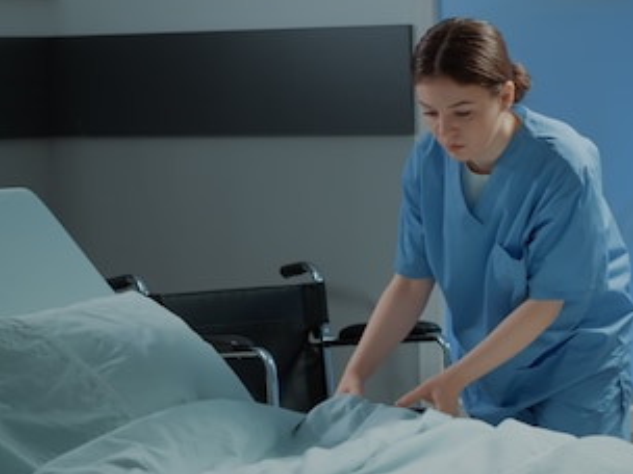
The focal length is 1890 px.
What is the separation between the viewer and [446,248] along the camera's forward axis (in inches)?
137

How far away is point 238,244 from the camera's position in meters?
5.22

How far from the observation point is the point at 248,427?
3167 millimetres

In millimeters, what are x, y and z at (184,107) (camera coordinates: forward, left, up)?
(5267, 370, 364)

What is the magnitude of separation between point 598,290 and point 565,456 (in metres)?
0.51

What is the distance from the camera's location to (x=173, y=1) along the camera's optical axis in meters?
5.28

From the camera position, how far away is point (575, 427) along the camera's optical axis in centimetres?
336

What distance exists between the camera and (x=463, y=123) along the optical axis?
327cm

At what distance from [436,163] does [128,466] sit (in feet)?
3.08

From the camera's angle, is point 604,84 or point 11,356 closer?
point 11,356

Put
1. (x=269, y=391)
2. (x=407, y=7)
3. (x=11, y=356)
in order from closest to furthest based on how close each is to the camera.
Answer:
(x=11, y=356) < (x=269, y=391) < (x=407, y=7)

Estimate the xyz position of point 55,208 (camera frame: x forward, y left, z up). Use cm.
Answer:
(557, 78, 8)

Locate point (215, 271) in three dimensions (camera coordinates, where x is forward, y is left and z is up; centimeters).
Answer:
(527, 28, -10)

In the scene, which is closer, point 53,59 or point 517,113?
point 517,113

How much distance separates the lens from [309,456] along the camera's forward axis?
9.52ft

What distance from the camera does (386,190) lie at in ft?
16.3

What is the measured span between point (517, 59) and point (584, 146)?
5.08 feet

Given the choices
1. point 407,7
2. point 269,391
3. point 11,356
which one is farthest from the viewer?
point 407,7

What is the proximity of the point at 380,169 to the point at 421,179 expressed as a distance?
1.43 meters

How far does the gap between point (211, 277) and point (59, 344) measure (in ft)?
6.92

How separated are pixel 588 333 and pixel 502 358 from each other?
218 mm

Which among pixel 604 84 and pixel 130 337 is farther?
pixel 604 84

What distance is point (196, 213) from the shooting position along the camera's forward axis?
530cm
